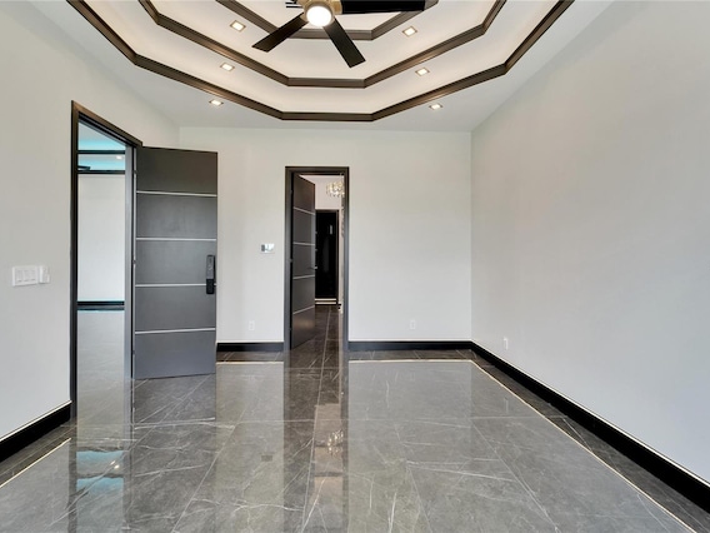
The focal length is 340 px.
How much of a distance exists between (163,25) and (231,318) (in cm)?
314

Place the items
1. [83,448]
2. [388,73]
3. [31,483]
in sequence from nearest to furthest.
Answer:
[31,483] → [83,448] → [388,73]

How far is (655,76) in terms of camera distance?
1962 mm

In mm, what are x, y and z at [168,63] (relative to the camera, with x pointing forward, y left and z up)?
(3206, 1738, 1890)

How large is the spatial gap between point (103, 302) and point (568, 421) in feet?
28.6

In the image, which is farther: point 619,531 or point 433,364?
point 433,364

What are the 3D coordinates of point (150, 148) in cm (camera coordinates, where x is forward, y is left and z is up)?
(351, 208, 120)

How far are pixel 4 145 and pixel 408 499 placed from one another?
3122 millimetres

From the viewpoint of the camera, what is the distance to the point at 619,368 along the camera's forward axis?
2.22 metres

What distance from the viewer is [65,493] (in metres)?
1.80

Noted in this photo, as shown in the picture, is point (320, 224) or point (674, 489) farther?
point (320, 224)

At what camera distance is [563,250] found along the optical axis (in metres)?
2.76

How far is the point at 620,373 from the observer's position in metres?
2.21

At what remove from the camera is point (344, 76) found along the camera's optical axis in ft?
12.3

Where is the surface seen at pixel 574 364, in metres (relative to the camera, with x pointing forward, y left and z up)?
(2.65, -1.68, -0.75)

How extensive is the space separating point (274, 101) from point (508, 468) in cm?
423

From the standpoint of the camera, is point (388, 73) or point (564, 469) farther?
point (388, 73)

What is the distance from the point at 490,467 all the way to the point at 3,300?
311 centimetres

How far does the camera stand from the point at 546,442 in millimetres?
2315

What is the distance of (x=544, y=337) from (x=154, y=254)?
3.84 metres

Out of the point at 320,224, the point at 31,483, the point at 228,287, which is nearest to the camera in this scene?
the point at 31,483

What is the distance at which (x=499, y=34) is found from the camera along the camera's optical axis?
2.81 m

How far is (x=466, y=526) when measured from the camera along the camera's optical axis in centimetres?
158
